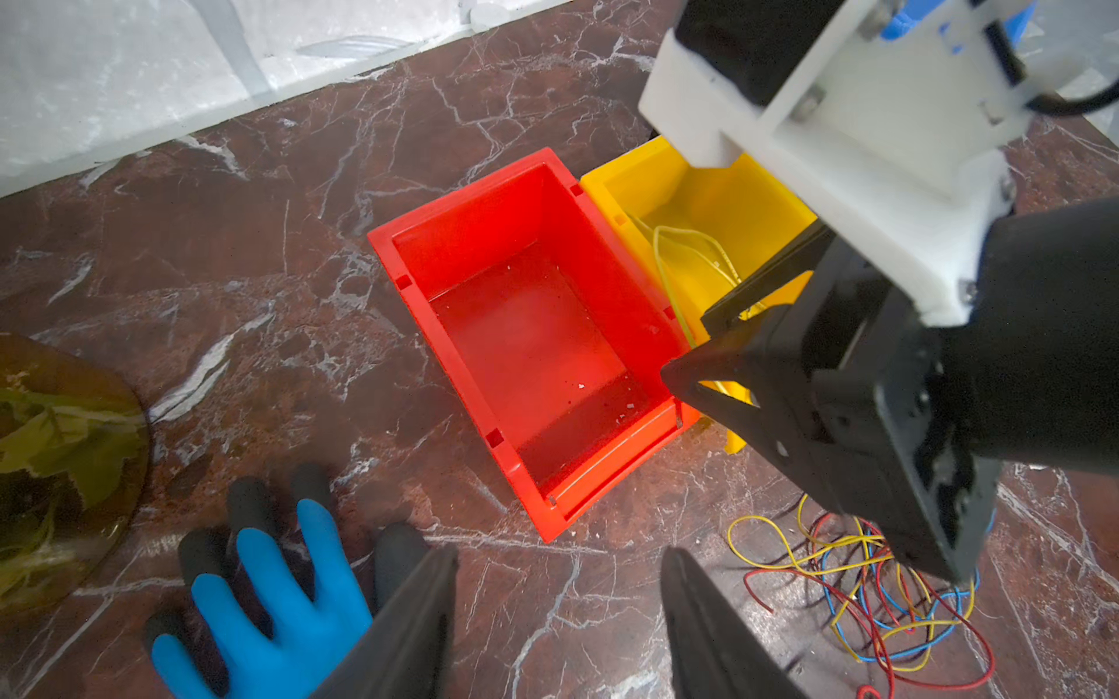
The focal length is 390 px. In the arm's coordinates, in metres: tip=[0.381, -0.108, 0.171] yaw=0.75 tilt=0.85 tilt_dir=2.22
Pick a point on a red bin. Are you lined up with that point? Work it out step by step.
Red bin: at (605, 234)
Spot straight below the gripper: (528, 534)
Error right in the image ≈ 0.036 m
Error up in the image ≈ 0.151 m
Image right, in the arm's axes = (cos(yaw), sin(yaw)) = (cos(0.75), sin(0.75)) = (0.732, 0.682)
Image up, in the arm's axes = (-sin(yaw), cos(yaw)) = (-0.682, 0.732)
Move = error right × image right + error up × image up = 0.036 × (0.732, 0.682) + 0.151 × (-0.682, 0.732) = (-0.077, 0.135) m
New position = tip + move = (0.381, -0.108) + (-0.077, 0.135) = (0.304, 0.027) m
Distance to move = √((-0.077)² + 0.135²) = 0.155 m
Lined up (within 0.02 m)? 0.155 ≥ 0.02, so no
